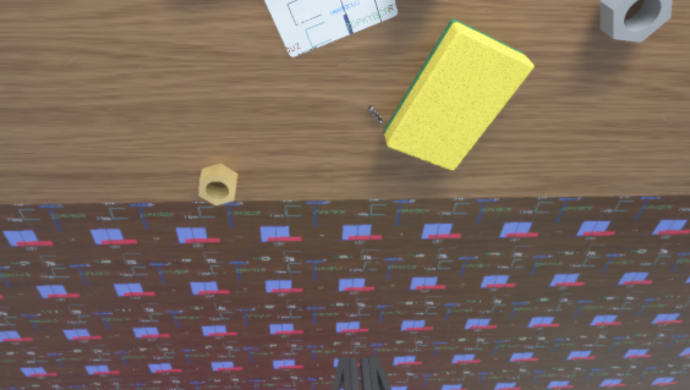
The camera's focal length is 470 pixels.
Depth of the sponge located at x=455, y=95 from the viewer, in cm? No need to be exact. I'd say 37 cm.
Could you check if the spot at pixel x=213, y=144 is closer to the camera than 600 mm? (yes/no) Yes
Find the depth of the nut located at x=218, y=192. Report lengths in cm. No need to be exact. Roughly 43 cm from the viewpoint.
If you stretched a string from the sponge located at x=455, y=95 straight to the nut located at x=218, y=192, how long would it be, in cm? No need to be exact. Around 23 cm.
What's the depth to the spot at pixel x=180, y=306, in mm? 1793 mm from the camera.
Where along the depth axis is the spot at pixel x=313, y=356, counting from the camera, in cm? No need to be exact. Maybe 209 cm.
